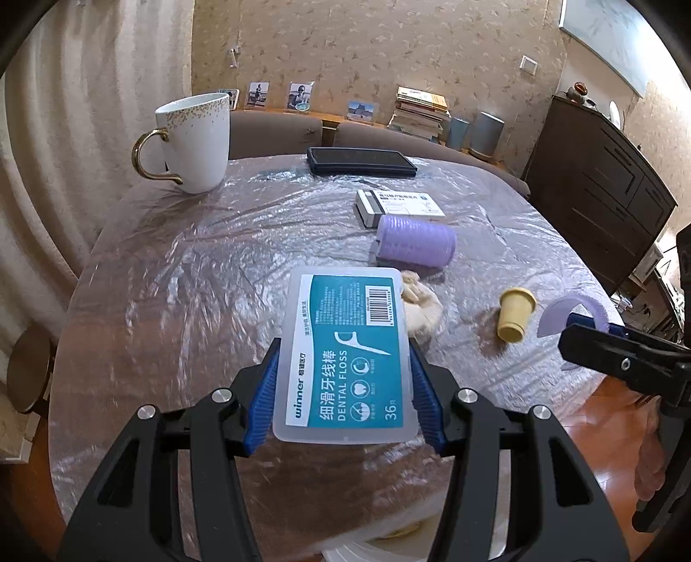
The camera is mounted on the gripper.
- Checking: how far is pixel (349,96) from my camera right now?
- 109.2 centimetres.
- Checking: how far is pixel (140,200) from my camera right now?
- 25.6 centimetres.
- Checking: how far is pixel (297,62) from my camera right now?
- 99.3 centimetres.
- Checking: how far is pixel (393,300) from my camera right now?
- 12.7 centimetres.
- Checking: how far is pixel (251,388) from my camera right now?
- 8.3 centimetres.
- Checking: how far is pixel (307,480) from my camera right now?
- 11.3 centimetres.
